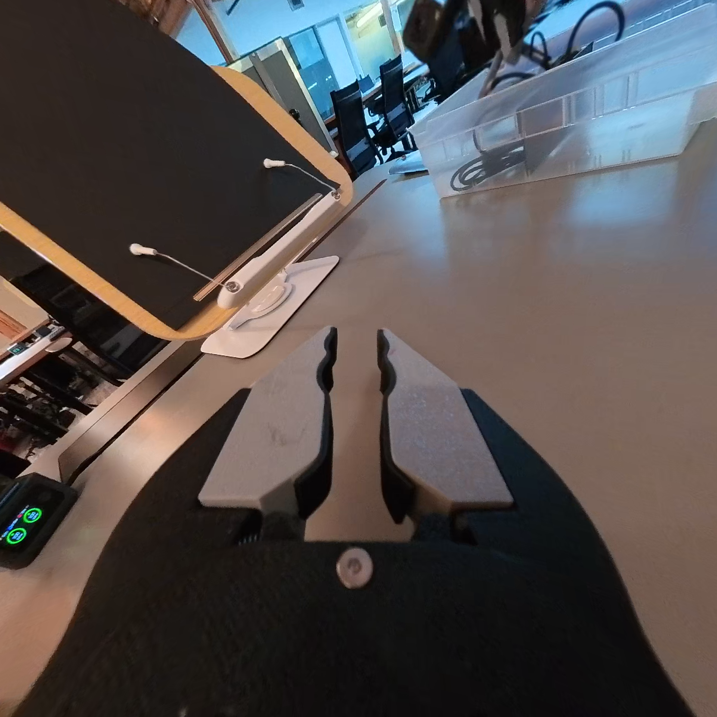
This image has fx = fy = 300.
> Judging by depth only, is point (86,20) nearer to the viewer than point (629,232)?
No
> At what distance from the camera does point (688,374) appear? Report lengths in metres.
About 0.151 m
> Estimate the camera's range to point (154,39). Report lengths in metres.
About 0.362 m
